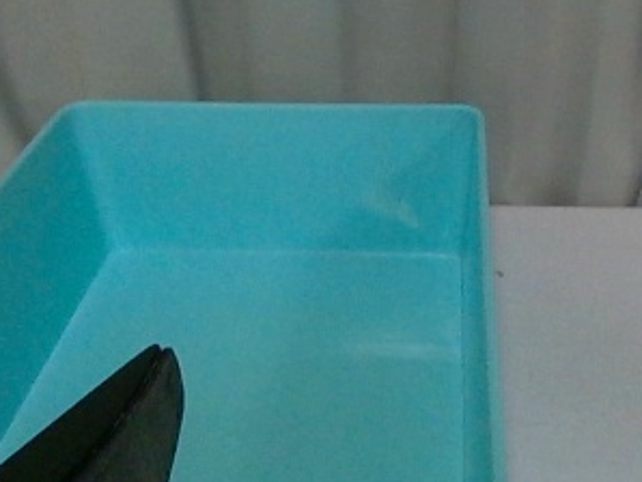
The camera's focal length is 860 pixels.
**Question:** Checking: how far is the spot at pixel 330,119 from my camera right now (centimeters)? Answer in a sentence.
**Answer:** From where the picture was taken, the spot at pixel 330,119 is about 48.4 cm away.

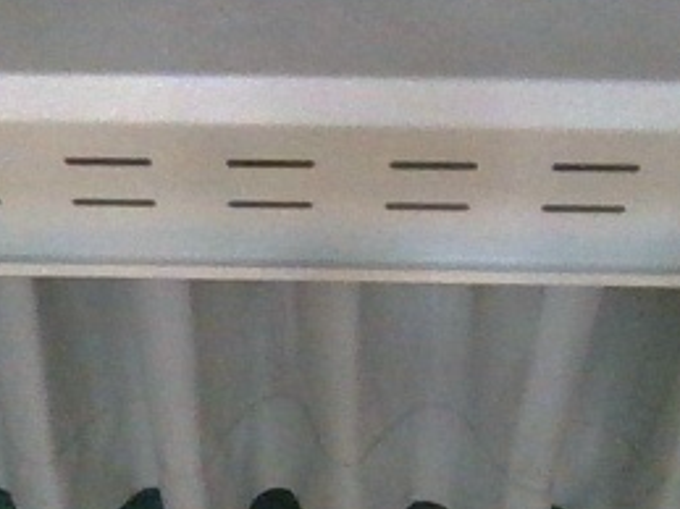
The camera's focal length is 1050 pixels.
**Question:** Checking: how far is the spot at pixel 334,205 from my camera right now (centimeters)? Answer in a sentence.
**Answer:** From where the picture was taken, the spot at pixel 334,205 is about 55.7 cm away.

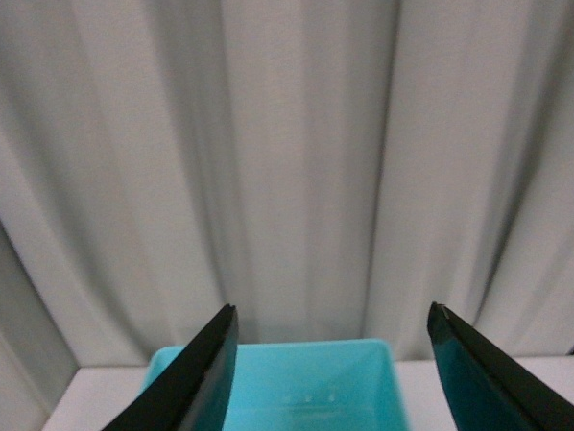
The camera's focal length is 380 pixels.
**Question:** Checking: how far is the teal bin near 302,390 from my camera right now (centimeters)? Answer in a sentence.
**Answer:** From where the picture was taken, the teal bin near 302,390 is about 42.0 cm away.

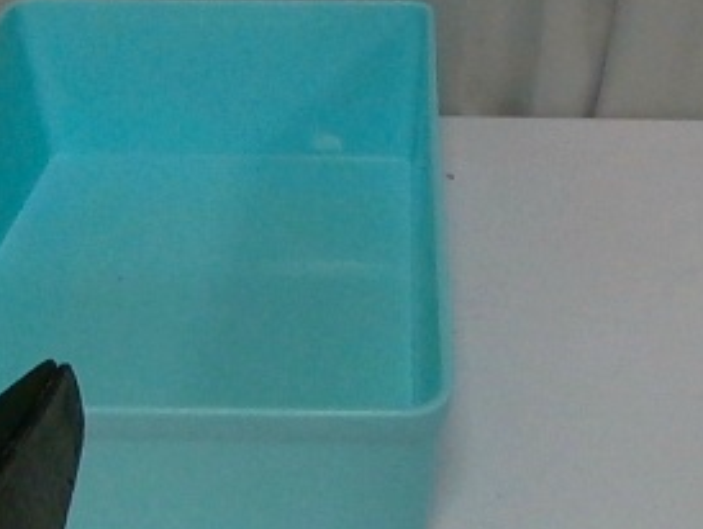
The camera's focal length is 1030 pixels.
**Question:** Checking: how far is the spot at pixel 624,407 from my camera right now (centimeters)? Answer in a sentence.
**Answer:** From where the picture was taken, the spot at pixel 624,407 is about 45.8 cm away.

